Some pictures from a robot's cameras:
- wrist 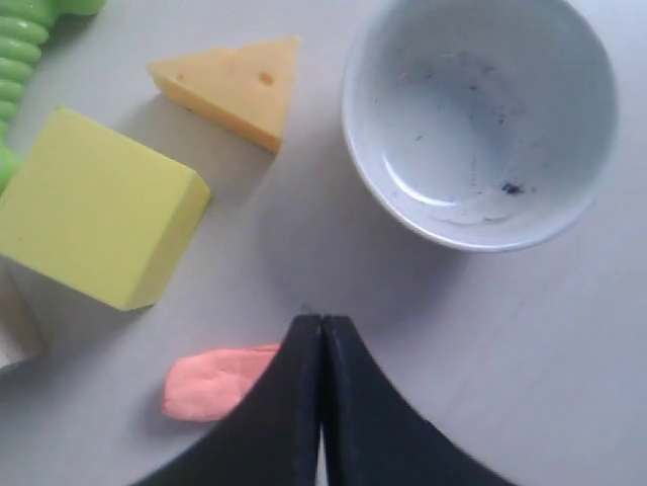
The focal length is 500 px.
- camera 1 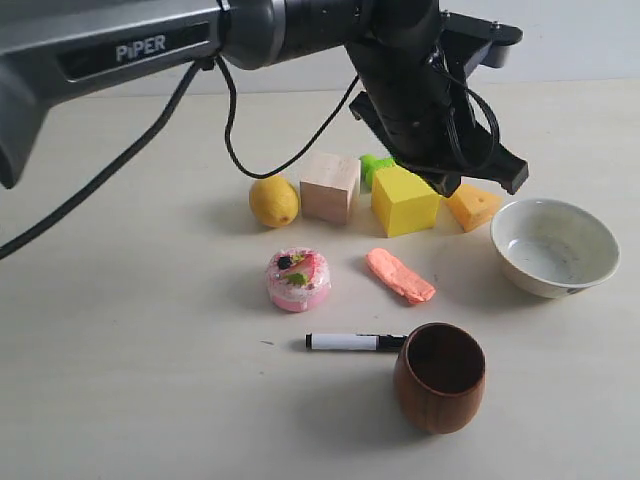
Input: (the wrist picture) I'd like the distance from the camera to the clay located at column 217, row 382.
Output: 9.4 inches
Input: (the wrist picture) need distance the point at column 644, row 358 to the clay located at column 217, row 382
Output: 8.9 inches
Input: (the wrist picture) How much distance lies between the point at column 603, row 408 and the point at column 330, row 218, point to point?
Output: 6.9 inches
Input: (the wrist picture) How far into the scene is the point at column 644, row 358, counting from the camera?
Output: 10.7 inches
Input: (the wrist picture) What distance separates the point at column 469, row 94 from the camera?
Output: 10.6 inches
